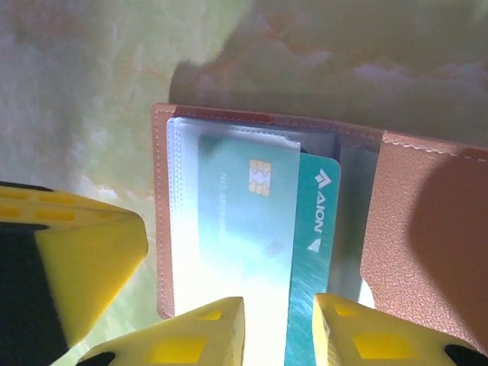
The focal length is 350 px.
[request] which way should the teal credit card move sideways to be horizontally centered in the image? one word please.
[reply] Left
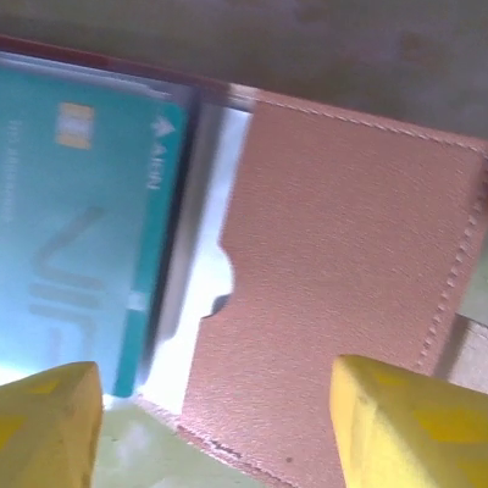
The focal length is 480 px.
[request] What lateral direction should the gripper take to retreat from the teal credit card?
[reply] Right
